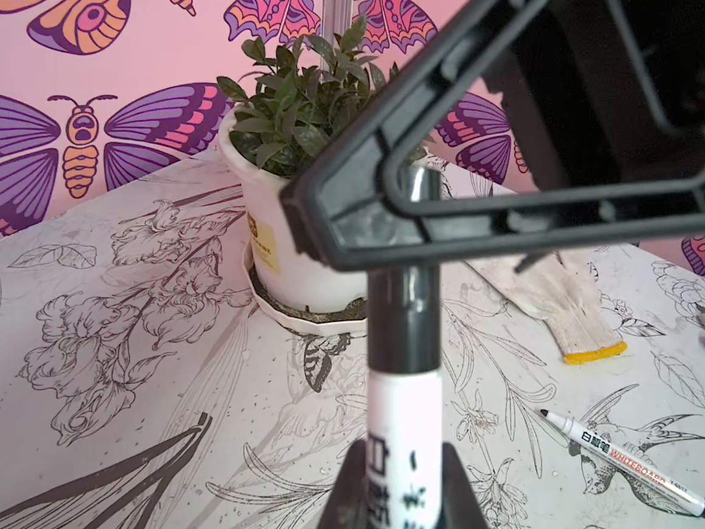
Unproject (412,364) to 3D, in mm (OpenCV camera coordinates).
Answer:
(10, 16, 70)

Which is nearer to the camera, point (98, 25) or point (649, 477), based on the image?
point (649, 477)

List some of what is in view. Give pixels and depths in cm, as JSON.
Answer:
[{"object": "black cap", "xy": [404, 318], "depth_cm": 6.9}, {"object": "held pen", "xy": [404, 412], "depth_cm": 7.1}]

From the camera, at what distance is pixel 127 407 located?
0.323 metres

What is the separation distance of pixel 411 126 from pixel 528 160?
0.163 feet

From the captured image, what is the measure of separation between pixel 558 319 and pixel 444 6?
42.5 centimetres

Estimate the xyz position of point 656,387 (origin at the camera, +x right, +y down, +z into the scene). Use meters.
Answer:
(0.284, 0.107, 0.358)

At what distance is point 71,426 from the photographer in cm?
31.2

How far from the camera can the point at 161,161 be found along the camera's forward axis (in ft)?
1.760

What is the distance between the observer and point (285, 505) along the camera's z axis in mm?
284

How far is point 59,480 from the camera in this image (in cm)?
29.0

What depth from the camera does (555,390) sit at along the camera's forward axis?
1.149 feet

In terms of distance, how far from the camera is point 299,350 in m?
0.364

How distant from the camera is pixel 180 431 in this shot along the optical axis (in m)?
0.313

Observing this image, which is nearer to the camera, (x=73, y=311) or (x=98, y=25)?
(x=73, y=311)

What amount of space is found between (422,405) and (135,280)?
15.42 inches

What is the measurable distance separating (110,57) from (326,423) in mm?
402

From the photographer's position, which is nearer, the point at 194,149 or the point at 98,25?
the point at 98,25
